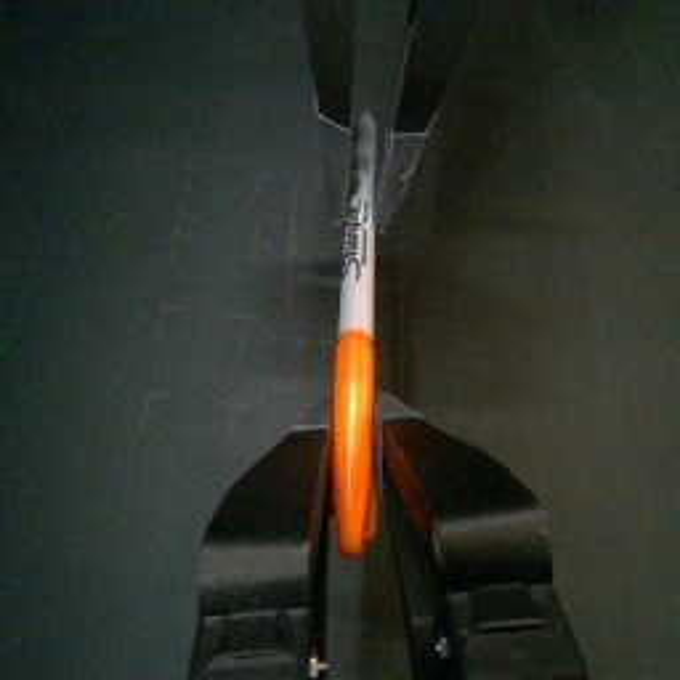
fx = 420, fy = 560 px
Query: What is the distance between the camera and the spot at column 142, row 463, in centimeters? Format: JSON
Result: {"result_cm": 22.1}
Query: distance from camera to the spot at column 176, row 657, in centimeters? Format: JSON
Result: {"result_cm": 19.6}
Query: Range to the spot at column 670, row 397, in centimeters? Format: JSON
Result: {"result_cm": 23.4}
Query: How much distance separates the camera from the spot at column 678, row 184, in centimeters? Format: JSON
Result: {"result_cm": 27.3}
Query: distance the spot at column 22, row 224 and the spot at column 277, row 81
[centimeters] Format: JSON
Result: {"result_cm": 17.8}
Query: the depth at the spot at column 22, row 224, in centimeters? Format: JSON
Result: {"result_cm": 25.8}
